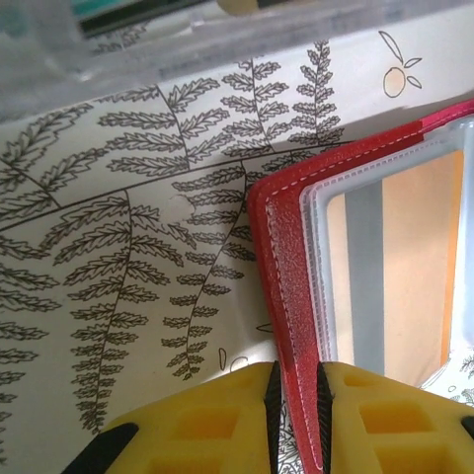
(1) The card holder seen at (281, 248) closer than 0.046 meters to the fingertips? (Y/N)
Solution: Y
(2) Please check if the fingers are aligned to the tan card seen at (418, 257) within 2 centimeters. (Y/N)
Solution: N
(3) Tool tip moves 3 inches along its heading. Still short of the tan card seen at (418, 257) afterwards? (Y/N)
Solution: N
